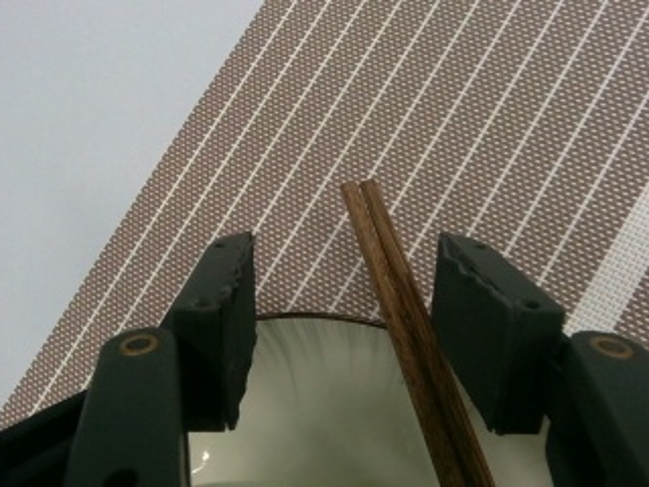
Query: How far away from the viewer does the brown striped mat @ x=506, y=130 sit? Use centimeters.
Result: 15 cm.
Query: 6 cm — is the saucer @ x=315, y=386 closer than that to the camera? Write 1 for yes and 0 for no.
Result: 0
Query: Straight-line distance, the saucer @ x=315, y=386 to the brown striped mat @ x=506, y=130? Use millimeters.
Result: 104 mm.
